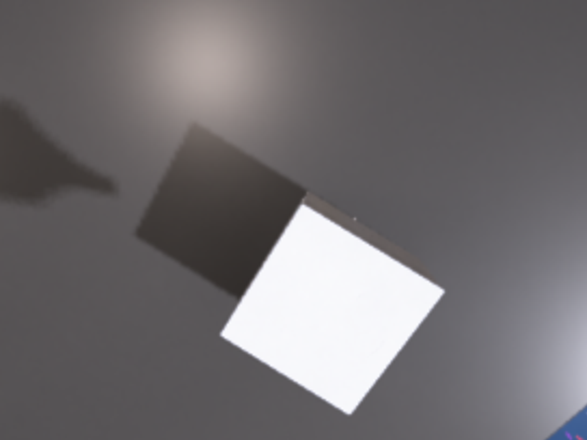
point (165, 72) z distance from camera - 0.235 meters
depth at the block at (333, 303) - 0.189 meters
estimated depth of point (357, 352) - 0.191 meters
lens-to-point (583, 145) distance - 0.231 meters
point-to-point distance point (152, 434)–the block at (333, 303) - 0.127 meters
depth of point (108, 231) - 0.244 meters
